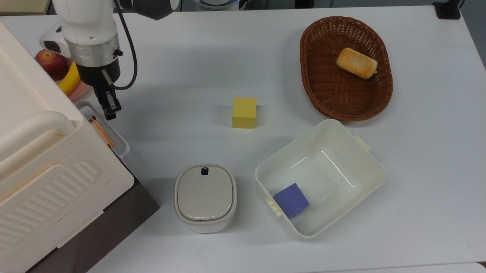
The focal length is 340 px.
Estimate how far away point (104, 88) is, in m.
0.639
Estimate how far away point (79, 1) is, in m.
0.486
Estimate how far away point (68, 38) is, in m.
0.545
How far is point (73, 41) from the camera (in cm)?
54.3
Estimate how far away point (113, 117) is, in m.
0.742
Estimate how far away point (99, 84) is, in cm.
62.7
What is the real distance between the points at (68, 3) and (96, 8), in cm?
3.7
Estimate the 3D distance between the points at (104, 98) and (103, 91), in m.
0.019
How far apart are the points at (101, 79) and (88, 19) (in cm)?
13.0
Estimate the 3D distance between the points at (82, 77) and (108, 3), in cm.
16.3
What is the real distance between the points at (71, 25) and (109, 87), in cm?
14.6
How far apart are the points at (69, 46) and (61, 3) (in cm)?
8.3
